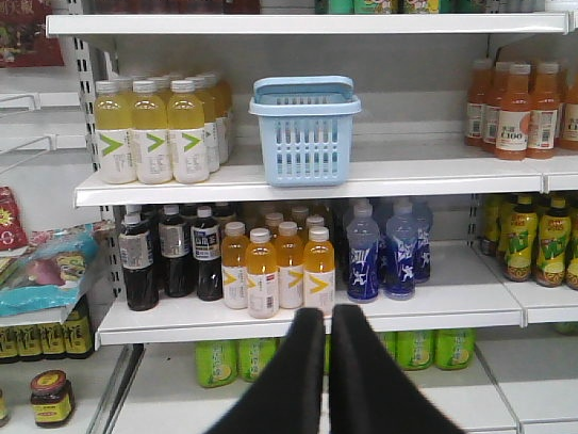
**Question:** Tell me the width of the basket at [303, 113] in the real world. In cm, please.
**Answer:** Around 16.2cm

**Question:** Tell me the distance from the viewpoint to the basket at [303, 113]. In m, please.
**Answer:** Around 0.890m

